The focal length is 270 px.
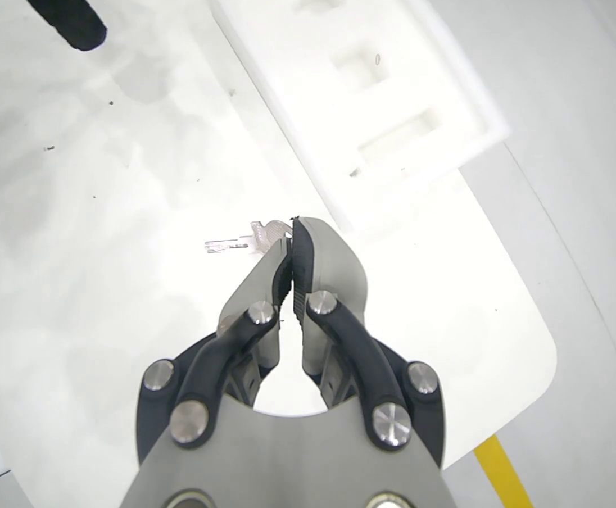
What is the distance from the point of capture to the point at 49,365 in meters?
0.268

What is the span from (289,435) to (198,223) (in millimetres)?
265

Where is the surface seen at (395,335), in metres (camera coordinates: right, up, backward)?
(0.096, -0.091, -0.309)

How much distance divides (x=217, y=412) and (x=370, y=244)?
0.849ft

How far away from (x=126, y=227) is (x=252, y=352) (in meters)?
0.273

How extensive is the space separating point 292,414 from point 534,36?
1.446 meters

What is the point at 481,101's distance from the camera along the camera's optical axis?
0.289 m

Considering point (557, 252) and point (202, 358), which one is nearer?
point (202, 358)

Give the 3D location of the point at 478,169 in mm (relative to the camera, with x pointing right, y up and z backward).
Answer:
(582, 286, -907)

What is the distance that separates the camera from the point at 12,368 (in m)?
0.263

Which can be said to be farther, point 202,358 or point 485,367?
point 485,367

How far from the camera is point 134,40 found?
280 millimetres

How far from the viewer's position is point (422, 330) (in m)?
0.313

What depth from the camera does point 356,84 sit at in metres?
0.283

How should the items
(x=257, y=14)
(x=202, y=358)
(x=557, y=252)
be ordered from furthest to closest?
(x=557, y=252)
(x=257, y=14)
(x=202, y=358)

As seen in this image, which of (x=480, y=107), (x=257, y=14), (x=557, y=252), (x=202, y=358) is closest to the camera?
(x=202, y=358)

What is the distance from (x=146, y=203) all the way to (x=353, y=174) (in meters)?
0.222

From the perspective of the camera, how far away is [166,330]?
28.3 centimetres

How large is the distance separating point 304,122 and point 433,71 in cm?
16.6

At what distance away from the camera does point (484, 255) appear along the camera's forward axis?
318 millimetres

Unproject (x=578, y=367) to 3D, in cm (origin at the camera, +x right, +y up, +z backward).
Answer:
(95.2, -40.2, -91.9)

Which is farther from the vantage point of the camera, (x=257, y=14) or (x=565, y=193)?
(x=565, y=193)

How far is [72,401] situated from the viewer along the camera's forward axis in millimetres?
271
